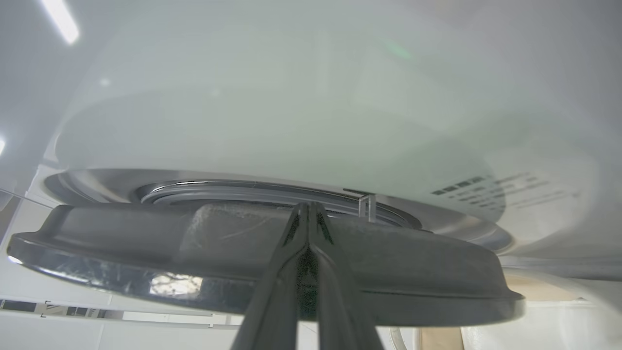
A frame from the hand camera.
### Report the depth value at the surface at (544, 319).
35.4 centimeters

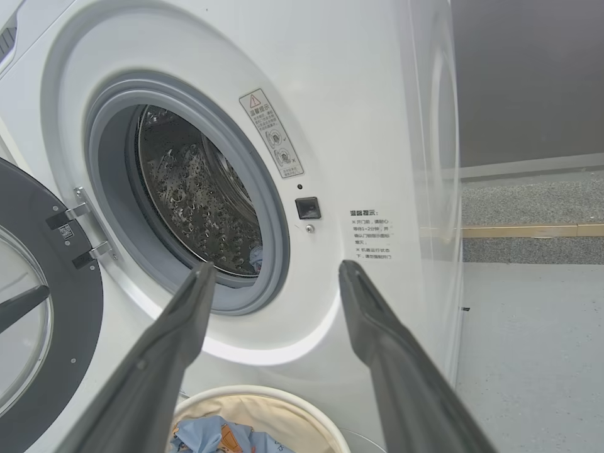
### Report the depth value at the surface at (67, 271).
45.6 centimeters

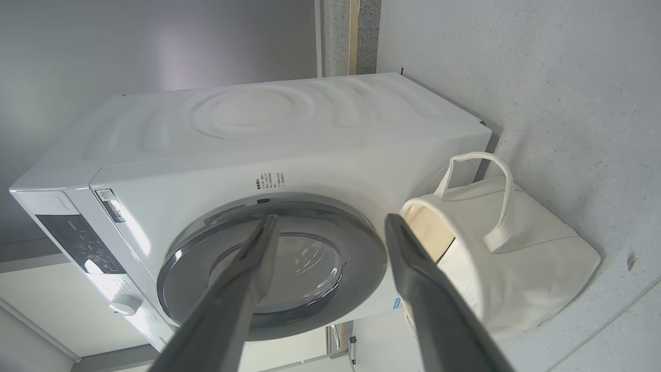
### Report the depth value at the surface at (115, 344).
176.3 centimeters

